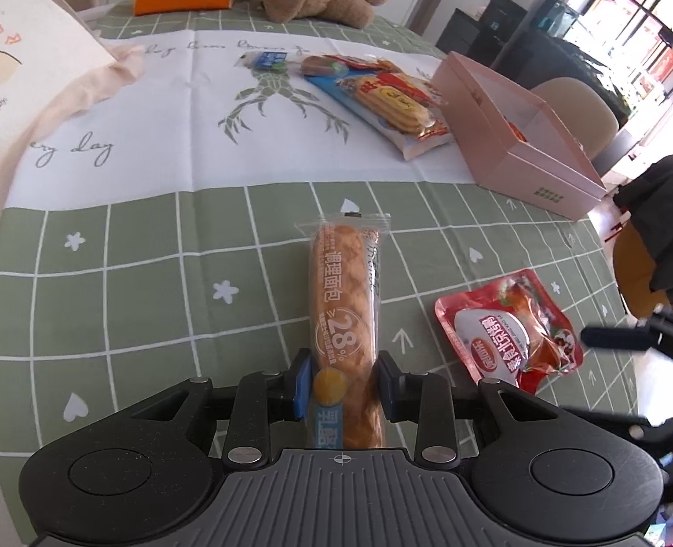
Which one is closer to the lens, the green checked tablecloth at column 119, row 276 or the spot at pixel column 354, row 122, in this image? green checked tablecloth at column 119, row 276
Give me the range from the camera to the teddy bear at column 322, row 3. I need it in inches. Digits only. 14.9
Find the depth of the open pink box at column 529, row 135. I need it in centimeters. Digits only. 42.7
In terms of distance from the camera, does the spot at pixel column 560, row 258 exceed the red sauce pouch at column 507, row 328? Yes
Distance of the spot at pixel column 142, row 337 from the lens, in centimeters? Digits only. 14.5
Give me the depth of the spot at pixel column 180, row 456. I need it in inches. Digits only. 2.2
